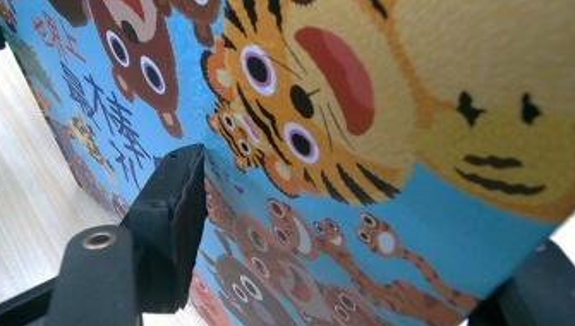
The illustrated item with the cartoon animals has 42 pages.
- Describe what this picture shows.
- A close-up, tilted view shows a blue illustrated surface covered in cartoon animals, including a big orange tiger and brown bears, with dark writing on it and black gripper fingers at the edges of the view over a pale wood-look surface.
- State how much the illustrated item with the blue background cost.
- The photo doesn't show what it cost, so I can't tell.
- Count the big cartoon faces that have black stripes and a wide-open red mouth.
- There is one such face.
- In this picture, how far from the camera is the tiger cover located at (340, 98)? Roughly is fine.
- Relative to the camera, the tiger cover located at (340, 98) sits at a depth of 57 millimetres.
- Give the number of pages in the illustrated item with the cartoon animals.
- 42 pages
